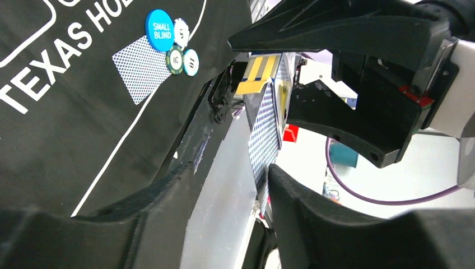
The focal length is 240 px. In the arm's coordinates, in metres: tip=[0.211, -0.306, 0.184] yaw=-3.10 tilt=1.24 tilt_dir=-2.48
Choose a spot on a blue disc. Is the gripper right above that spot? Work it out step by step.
Blue disc: at (159, 23)
Spot straight below the gripper: (56, 134)
Offset right in the picture ≈ 0.141 m
Offset up in the picture ≈ 0.108 m
Picture right, in the arm's axes = (cos(yaw), sin(yaw)) = (cos(-3.10), sin(-3.10)) = (-0.999, -0.042)
Picture up, in the arm's axes = (-sin(yaw), cos(yaw)) = (0.042, -0.999)
Move = offset right × picture right + offset up × picture up = 0.141 × (-0.999, -0.042) + 0.108 × (0.042, -0.999) = (-0.136, -0.114) m
New position = tip + move = (0.211, -0.306) + (-0.136, -0.114) = (0.075, -0.420) m
Distance to move = √((-0.136)² + (-0.114)²) = 0.177 m
Lined up (within 0.02 m)? 0.177 ≥ 0.02, so no
